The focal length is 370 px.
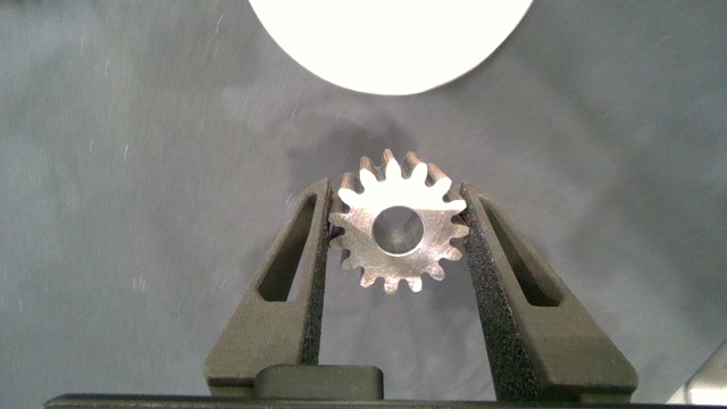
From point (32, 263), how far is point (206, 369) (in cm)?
16.9

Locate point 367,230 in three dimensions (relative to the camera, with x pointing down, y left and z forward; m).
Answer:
(0.007, -0.001, 0.105)

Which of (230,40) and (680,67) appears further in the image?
(680,67)

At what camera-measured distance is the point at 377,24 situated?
0.542ft

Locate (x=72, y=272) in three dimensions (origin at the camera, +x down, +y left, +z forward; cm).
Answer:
(3.3, 14.0, 17.5)

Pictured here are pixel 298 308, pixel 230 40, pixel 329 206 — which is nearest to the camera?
pixel 298 308

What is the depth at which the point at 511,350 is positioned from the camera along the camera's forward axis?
3.00 inches

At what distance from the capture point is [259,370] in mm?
63

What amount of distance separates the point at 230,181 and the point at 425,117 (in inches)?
3.91

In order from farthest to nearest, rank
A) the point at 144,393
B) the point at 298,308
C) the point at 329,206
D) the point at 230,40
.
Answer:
1. the point at 144,393
2. the point at 230,40
3. the point at 329,206
4. the point at 298,308

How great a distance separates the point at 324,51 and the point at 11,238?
169mm

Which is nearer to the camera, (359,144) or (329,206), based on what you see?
(329,206)

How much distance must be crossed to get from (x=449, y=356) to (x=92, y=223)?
0.192m

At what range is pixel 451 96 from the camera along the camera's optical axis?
0.591 feet

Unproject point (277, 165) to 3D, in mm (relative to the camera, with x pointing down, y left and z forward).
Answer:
(-19, 41, 177)

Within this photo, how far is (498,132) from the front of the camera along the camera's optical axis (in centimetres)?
18.5

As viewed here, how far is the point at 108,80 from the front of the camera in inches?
6.47

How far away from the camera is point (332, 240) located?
0.107 meters

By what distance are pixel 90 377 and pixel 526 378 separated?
210 millimetres

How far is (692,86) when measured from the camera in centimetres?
19.2

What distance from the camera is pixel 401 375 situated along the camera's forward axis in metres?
0.199

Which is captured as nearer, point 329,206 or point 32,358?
point 329,206

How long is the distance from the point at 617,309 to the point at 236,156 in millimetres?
222
